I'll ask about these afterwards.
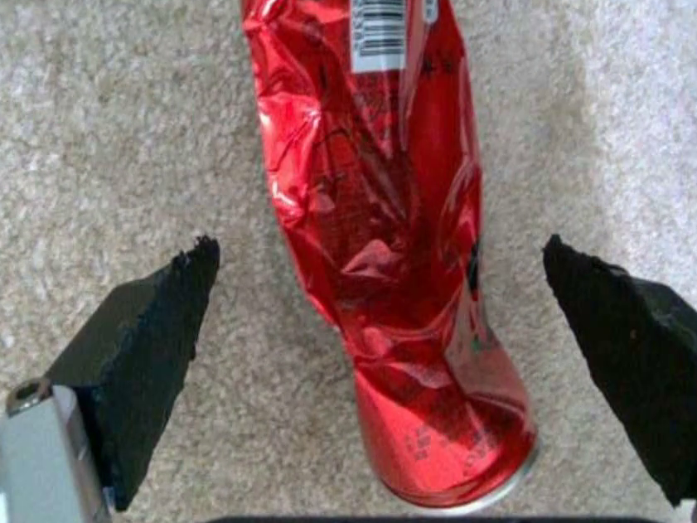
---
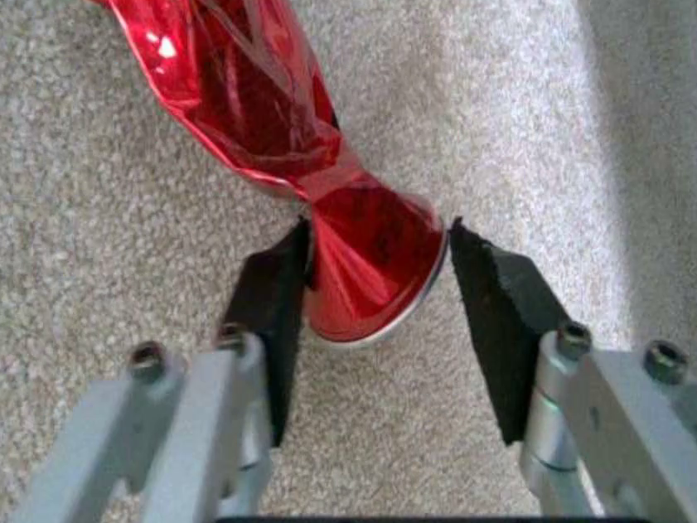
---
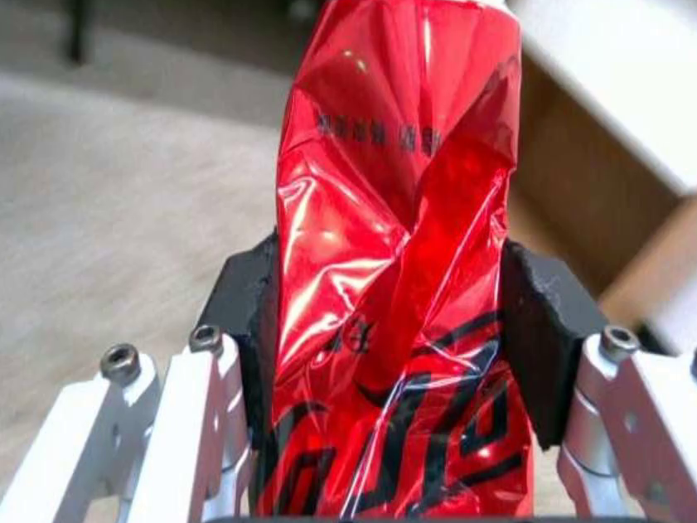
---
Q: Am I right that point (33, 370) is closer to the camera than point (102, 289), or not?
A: Yes
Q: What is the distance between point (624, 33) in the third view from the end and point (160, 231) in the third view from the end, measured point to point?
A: About 235 mm
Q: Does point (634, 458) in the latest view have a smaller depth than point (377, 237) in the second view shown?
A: Yes
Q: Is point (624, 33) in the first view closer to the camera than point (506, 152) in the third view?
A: No
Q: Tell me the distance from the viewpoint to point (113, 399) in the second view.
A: About 71 mm
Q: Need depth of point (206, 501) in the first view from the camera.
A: About 129 mm
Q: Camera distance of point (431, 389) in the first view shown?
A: About 112 mm
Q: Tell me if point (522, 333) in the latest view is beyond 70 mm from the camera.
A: Yes
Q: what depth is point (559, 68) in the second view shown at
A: About 234 mm
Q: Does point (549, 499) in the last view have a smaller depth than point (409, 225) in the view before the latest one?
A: No
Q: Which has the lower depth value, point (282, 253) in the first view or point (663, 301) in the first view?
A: Point (663, 301) in the first view
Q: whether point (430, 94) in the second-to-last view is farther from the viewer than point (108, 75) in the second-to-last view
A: Yes
